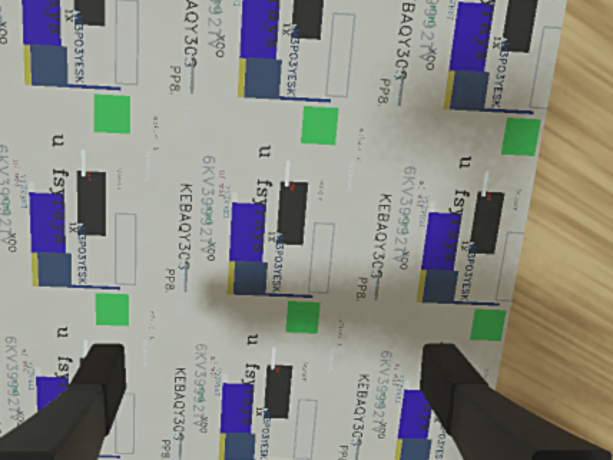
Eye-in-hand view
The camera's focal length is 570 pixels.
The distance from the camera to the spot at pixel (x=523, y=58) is 9.0 inches.
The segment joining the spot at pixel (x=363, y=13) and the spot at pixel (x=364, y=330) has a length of 5.0 inches.
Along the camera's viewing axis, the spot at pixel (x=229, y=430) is 9.9 inches out.
